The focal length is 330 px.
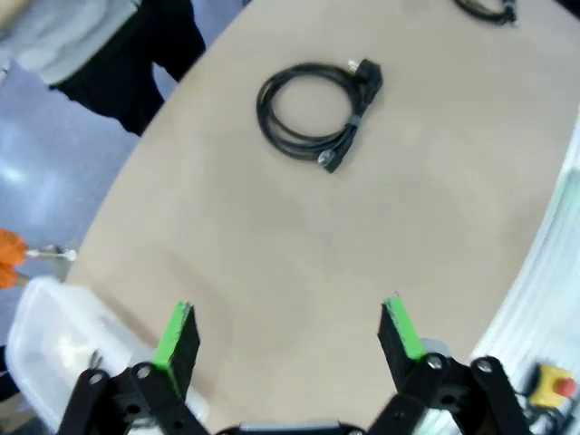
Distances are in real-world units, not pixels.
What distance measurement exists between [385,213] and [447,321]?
0.558 feet

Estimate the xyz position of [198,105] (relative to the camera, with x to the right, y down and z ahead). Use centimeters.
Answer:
(-14.2, -18.3, 47.6)

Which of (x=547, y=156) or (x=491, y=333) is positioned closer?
(x=547, y=156)

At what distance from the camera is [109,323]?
407mm

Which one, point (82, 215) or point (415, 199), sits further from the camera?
point (82, 215)

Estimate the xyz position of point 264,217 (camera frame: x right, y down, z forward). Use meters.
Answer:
(-0.035, -0.008, 0.443)

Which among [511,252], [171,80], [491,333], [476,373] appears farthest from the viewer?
[171,80]

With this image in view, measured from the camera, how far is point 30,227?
1.61 metres

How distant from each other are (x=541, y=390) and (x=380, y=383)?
14.54 inches

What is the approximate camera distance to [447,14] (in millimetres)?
435

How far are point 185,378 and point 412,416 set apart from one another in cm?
8.2

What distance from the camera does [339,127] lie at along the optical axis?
0.44 metres

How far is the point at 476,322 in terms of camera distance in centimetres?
38.6

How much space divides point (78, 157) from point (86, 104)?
3.999 feet

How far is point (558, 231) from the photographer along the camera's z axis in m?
0.51

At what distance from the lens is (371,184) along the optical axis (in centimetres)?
42.6

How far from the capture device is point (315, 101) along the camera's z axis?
44.9 centimetres

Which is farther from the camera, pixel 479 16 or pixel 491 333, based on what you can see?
pixel 491 333

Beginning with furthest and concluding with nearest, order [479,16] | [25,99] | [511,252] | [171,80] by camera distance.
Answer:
[25,99], [171,80], [479,16], [511,252]

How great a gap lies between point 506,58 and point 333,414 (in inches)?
24.38

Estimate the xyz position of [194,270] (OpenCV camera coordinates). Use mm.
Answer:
(-136, 67, 450)

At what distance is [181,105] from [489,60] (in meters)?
0.51

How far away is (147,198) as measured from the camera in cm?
47.4
